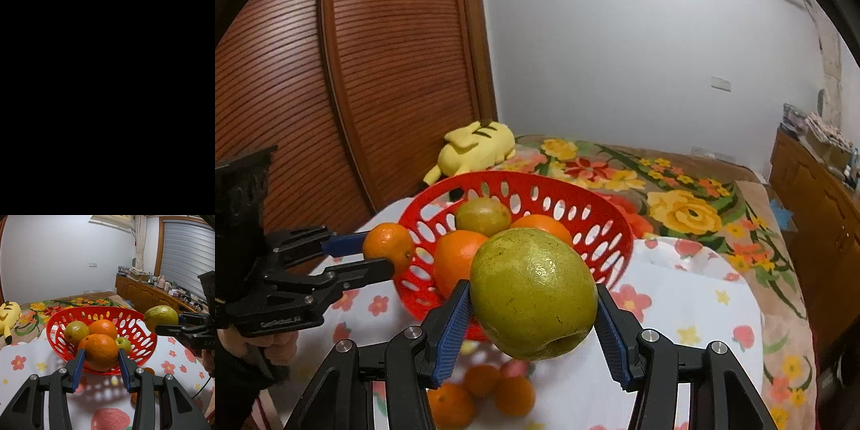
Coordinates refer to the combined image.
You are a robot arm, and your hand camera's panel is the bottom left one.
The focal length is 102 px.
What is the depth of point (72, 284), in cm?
187.8
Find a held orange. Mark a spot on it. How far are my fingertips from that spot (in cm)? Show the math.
Where the fingertips would meet: pixel (102, 351), depth ≈ 13.1 cm
Held orange: pixel (101, 352), depth ≈ 10.6 cm
Ahead = object depth - fingertip depth = 10.6 - 13.1 = -2.5 cm
Right of the fingertips ≈ -0.1 cm
Down from the fingertips ≈ -0.5 cm
Total distance = √(ahead² + right² + down²) = √((-2.5)² + (-0.1)² + (-0.5)²) = 2.6 cm
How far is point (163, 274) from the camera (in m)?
1.550
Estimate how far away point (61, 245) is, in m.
1.302
